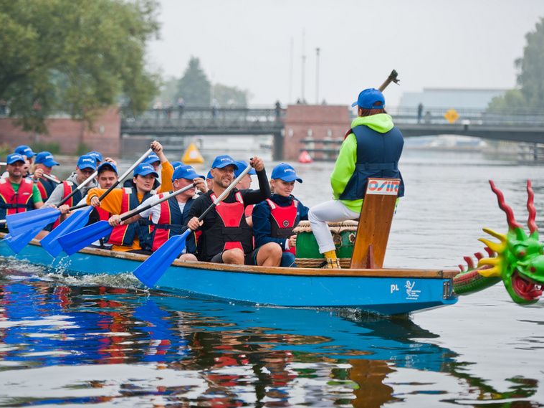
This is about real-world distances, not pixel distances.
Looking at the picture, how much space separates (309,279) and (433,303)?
1.19 metres

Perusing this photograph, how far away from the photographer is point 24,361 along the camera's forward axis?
5.79m

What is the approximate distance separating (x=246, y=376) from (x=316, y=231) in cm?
201

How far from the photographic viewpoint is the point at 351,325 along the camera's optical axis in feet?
23.4

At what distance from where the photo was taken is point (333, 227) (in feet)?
24.2

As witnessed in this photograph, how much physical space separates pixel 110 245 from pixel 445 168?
3993 centimetres

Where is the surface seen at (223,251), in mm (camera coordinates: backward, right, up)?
(-8185, -502, -488)

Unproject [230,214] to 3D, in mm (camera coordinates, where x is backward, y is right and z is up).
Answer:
(-8076, -423, -109)

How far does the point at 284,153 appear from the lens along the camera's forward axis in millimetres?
57006

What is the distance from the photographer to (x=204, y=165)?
4229cm

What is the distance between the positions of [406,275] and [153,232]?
140 inches

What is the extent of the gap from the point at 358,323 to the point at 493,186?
6.04ft

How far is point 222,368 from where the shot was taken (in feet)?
18.6

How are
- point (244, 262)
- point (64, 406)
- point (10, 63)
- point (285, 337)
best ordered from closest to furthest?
1. point (64, 406)
2. point (285, 337)
3. point (244, 262)
4. point (10, 63)

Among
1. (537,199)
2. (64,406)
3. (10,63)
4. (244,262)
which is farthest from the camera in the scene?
(10,63)

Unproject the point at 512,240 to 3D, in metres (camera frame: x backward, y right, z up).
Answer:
(-5.94, 1.80, -0.27)

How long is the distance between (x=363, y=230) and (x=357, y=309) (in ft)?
2.44

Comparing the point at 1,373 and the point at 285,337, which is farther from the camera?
the point at 285,337

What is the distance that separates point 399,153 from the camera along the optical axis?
691 cm

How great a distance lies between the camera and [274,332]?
22.5ft

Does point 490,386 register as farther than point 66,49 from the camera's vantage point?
No

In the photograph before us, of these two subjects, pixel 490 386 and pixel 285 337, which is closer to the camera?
pixel 490 386

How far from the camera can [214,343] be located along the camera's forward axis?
21.1 ft
